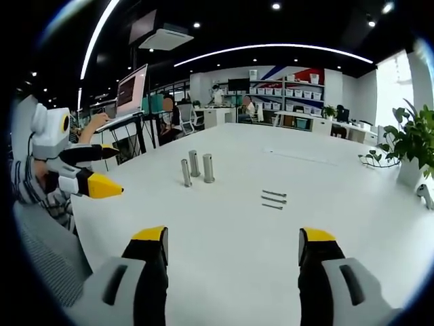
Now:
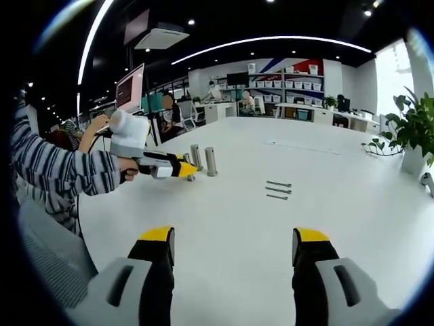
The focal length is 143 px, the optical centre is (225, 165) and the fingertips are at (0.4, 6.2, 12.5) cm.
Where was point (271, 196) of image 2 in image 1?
[267, 205]
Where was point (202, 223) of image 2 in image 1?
[198, 228]
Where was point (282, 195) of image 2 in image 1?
[277, 205]
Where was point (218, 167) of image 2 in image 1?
[215, 174]
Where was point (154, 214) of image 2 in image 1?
[151, 217]
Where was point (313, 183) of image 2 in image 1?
[309, 193]
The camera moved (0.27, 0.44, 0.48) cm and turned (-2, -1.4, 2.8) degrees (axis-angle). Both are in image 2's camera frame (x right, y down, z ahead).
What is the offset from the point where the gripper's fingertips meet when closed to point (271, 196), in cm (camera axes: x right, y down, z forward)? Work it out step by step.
Same point in image 1: (267, 205)
Lens distortion: small
Without the rotation = (267, 205) rotated by (2, 1.4, -2.8) degrees = (272, 198)
Disparity in y = 198 - 196 = 2 px, too small to triangulate
Estimated depth ≈ 24.9 cm
Right of the camera ≈ 8.5 cm
Down from the camera ≈ 5.5 cm
Offset = (right, down, depth) - fingertips = (8.5, 5.5, 24.9) - (0.4, 6.2, 12.5) = (8.1, -0.7, 12.4) cm
Would the fingertips close on that exact spot? no
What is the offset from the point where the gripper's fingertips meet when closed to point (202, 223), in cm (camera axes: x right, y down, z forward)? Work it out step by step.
Same point in image 1: (198, 228)
Lens distortion: small
Without the rotation = (198, 228) rotated by (2, 1.4, -2.8) degrees = (205, 223)
Disparity in x = 205 - 202 = 3 px, too small to triangulate
Estimated depth ≈ 20.4 cm
Right of the camera ≈ -3.6 cm
Down from the camera ≈ 8.8 cm
Offset = (right, down, depth) - fingertips = (-3.6, 8.8, 20.4) - (0.4, 6.2, 12.5) = (-4.0, 2.6, 7.9) cm
Would the fingertips close on that exact spot? no
